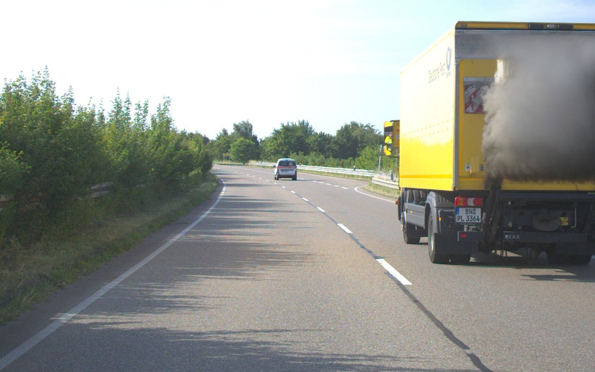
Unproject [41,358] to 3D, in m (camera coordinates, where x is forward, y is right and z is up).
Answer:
(9.70, -2.01, -1.34)

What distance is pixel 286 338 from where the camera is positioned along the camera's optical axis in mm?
10870

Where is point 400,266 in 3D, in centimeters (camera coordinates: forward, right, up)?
(1852, 154, -120)

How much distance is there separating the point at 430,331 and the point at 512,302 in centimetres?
280

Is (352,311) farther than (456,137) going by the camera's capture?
No

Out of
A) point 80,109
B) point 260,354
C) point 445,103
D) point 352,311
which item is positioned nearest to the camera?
point 260,354

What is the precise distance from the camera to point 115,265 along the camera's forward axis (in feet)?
60.0

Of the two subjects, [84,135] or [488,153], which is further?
[84,135]

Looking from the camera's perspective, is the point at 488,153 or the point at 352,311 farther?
the point at 488,153

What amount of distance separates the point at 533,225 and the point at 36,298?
6.34 m

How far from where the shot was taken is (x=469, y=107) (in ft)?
50.2

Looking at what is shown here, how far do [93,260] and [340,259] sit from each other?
4453mm

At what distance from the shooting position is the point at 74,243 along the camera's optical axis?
64.3 ft

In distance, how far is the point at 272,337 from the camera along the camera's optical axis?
11.0 m

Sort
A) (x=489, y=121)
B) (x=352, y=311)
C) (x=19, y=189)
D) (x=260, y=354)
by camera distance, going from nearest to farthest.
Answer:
(x=260, y=354) → (x=352, y=311) → (x=489, y=121) → (x=19, y=189)

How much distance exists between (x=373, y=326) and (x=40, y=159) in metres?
7.41

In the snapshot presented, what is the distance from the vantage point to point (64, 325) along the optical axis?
1157 cm

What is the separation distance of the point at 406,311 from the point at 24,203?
279 inches

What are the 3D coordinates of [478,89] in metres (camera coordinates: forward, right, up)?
(15.11, 2.20, 1.17)

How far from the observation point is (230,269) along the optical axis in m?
17.9

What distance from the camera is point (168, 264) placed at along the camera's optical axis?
60.7ft

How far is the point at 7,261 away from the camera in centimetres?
1586

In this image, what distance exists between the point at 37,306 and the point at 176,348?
3.02 m
